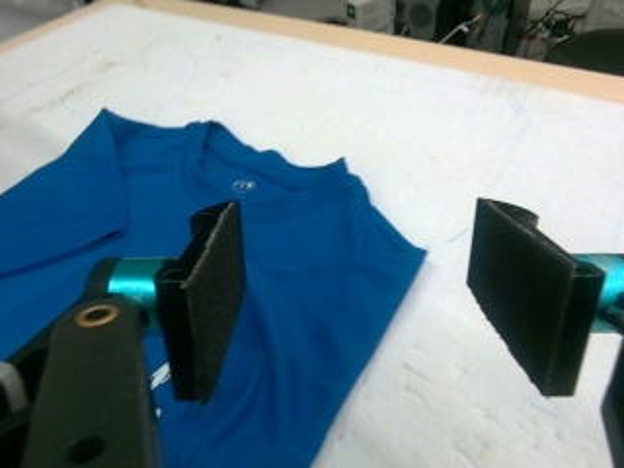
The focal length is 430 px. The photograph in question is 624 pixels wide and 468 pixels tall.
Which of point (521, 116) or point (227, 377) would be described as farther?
point (521, 116)

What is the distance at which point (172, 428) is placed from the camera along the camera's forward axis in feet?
0.608

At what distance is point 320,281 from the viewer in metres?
0.228

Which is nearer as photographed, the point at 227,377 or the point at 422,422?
the point at 422,422

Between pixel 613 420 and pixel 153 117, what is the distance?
1.258ft

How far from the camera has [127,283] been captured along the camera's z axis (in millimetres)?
81

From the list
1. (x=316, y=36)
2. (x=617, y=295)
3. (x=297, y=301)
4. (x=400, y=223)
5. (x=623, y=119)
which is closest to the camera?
(x=617, y=295)

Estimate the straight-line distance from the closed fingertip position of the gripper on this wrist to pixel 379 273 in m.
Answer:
0.113

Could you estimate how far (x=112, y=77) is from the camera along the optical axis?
1.448 feet

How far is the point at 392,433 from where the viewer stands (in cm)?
17.7

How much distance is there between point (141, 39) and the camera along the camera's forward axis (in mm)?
503

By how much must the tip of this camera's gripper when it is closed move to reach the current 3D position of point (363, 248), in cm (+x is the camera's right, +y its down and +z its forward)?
(1.9, 0.2, 12.2)

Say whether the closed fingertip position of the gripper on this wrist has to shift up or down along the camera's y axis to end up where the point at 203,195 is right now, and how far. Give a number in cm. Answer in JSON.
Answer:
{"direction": "up", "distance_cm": 3.2}

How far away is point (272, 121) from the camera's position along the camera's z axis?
34.7cm

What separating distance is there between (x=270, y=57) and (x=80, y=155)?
8.09 inches

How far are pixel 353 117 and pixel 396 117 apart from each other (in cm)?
3.3

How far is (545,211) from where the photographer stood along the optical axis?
24.7 cm

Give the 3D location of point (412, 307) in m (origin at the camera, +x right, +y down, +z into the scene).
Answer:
(0.051, 0.037, 0.216)

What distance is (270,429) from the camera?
0.180 meters

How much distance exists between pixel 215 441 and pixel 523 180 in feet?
0.756

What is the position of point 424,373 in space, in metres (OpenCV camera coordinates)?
(0.051, 0.063, 0.192)

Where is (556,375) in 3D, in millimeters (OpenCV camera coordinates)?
(45, 26, 77)

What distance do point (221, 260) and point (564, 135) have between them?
11.34 inches

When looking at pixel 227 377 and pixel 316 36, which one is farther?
pixel 316 36

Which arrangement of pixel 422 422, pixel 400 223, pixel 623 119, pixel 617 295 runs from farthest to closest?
pixel 623 119
pixel 400 223
pixel 422 422
pixel 617 295

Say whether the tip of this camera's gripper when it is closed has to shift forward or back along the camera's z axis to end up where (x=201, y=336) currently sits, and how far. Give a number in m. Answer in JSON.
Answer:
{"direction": "back", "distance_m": 0.033}

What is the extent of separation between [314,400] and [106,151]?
0.816ft
